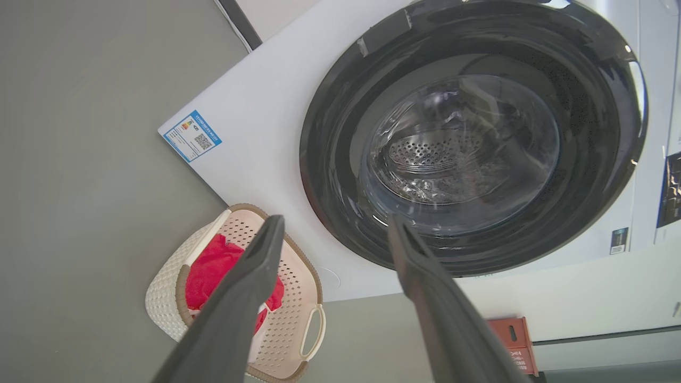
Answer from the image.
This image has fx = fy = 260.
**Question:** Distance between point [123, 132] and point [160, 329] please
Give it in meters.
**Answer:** 0.349 m.

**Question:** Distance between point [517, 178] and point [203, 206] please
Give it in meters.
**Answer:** 0.608 m.

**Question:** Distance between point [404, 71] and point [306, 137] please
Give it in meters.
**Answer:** 0.172 m.

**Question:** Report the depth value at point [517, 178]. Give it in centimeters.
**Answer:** 44.1 cm.

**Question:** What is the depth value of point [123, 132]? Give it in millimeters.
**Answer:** 457 mm.

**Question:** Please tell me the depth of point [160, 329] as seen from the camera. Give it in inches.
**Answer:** 16.1 in.

